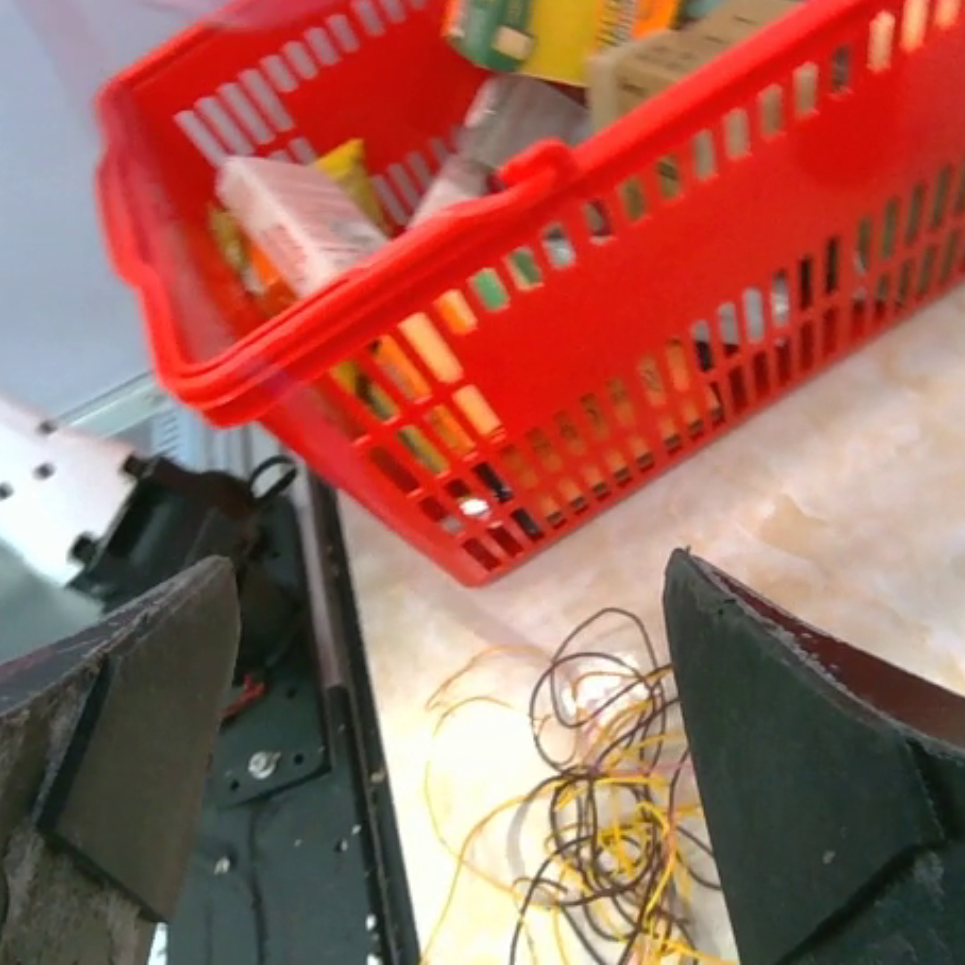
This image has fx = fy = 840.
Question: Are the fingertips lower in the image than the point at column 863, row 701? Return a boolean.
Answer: false

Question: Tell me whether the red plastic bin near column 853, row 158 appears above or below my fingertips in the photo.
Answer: above

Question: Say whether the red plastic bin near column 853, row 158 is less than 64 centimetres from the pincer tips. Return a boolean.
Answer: true

